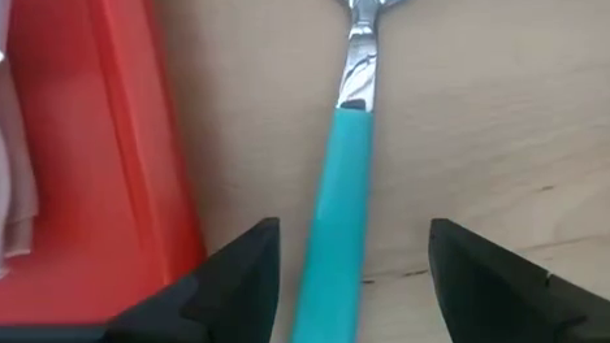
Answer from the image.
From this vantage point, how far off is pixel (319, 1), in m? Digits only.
0.112
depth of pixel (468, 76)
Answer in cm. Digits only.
11.2
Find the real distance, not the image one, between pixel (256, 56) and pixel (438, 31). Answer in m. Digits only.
0.049
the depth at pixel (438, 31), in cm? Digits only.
11.2
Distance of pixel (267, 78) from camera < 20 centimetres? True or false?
true
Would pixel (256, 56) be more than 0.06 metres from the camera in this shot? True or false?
true
